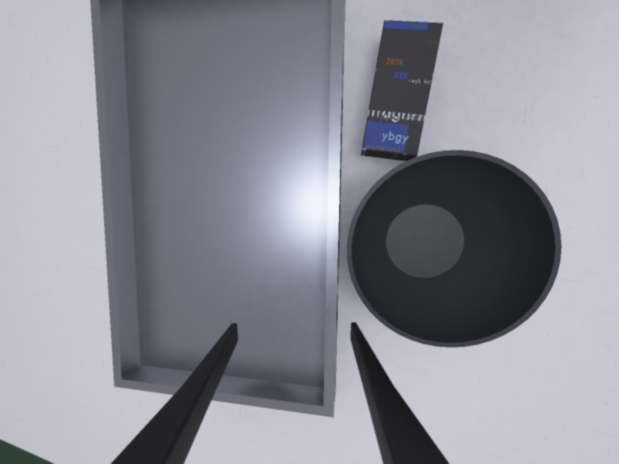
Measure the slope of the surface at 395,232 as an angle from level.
Around 0°.

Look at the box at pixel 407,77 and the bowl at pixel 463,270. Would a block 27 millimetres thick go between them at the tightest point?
No.

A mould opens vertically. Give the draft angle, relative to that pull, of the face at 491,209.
Around 35°.

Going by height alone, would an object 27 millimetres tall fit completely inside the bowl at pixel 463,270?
Yes.

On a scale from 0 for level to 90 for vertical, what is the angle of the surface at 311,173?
Around 0°.

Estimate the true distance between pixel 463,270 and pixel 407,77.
Around 152 millimetres.

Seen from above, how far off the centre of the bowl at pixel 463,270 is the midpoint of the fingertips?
Around 108 millimetres.

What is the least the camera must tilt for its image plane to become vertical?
Around 80°.

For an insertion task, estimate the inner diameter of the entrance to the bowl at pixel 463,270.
Around 119 millimetres.

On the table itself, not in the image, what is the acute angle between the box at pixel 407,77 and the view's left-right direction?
Around 81°.

